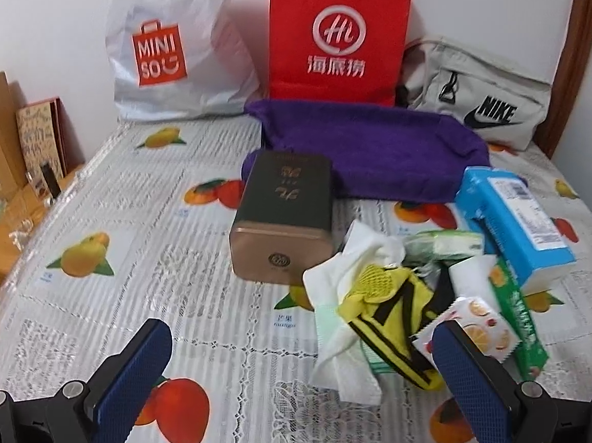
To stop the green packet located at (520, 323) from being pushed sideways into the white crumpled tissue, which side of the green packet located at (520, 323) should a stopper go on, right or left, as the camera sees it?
left
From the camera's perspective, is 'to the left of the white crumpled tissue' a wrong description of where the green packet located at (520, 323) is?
yes
